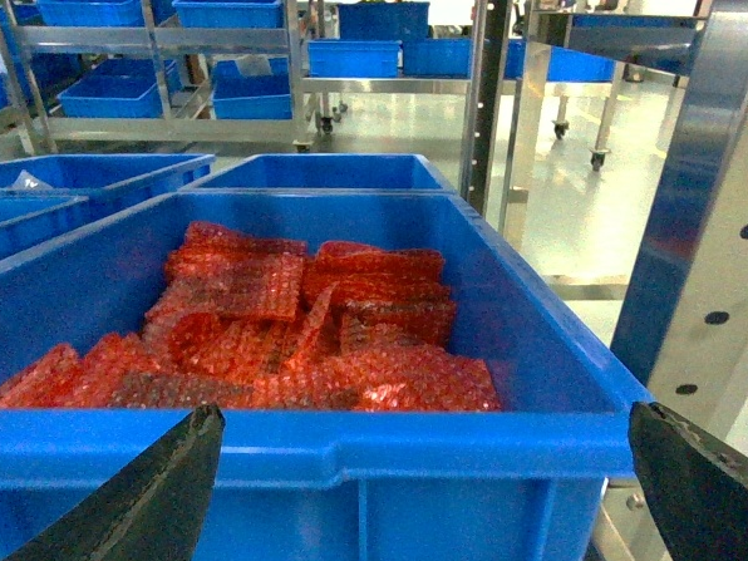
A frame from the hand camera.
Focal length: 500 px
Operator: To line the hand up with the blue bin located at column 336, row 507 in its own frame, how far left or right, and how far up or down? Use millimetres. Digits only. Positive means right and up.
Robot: -24, -80
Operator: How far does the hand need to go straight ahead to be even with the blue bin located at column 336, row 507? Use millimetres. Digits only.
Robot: 43
